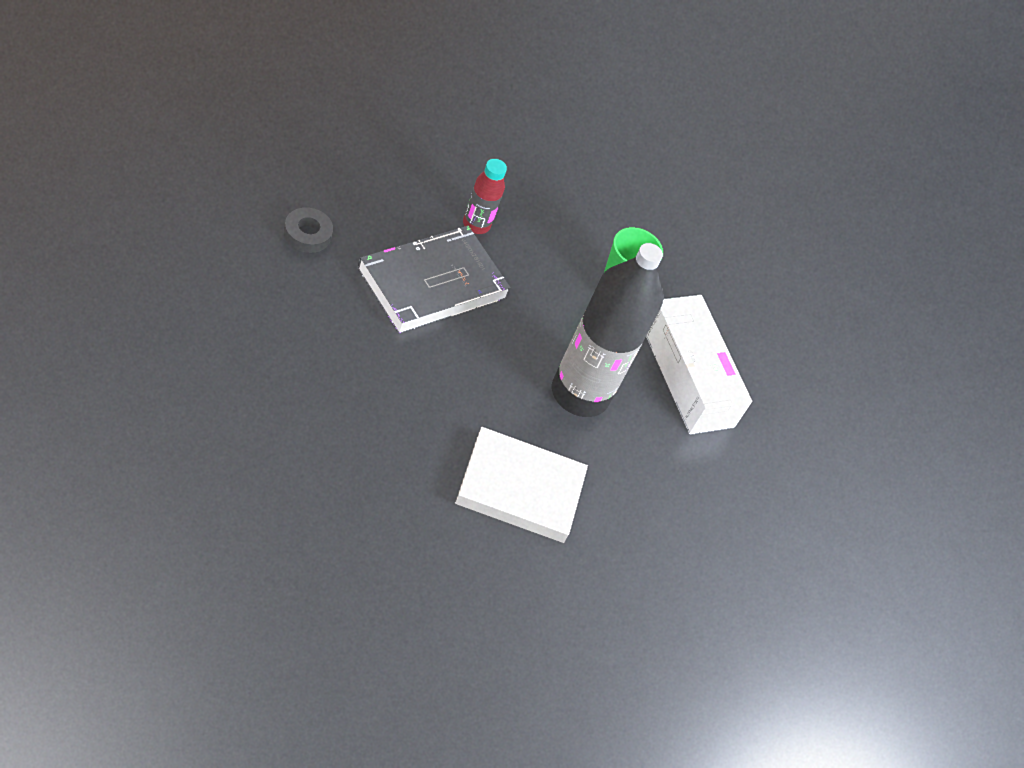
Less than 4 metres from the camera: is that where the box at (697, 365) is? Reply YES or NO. YES
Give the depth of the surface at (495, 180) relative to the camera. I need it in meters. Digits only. 2.16
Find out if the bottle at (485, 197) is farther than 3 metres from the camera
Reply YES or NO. NO
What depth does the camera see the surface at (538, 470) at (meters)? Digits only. 2.00
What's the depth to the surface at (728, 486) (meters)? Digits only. 2.09
